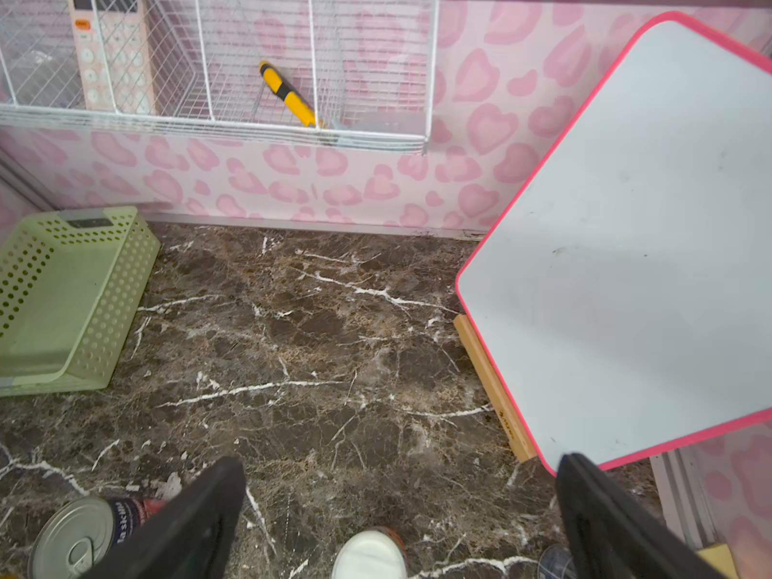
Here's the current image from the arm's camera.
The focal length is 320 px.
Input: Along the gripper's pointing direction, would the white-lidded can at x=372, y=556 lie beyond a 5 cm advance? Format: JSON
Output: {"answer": true}
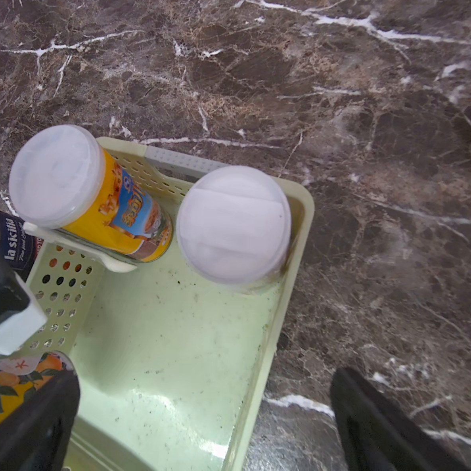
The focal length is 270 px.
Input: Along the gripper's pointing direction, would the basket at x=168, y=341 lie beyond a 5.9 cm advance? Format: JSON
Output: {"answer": true}
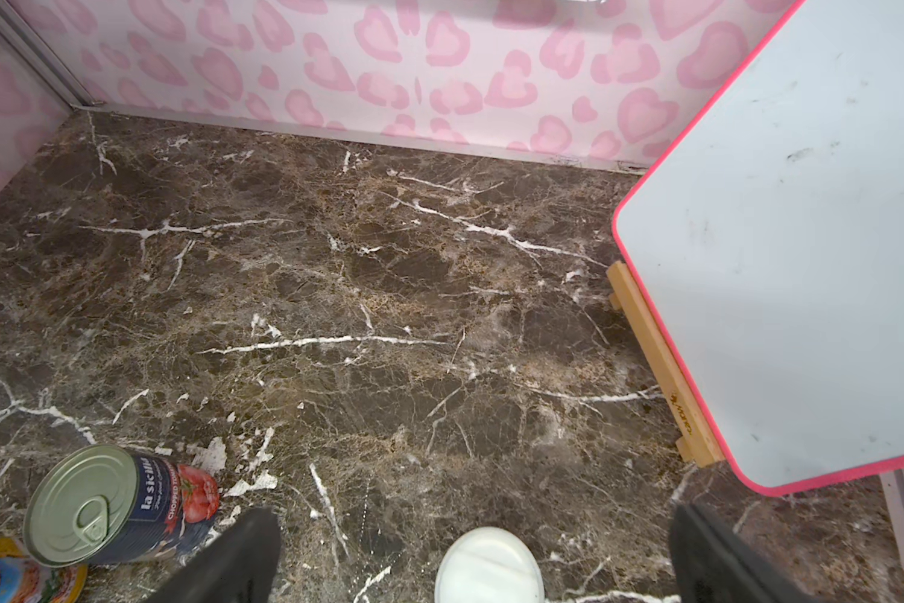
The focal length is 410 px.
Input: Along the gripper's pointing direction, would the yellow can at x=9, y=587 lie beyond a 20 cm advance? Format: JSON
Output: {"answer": false}
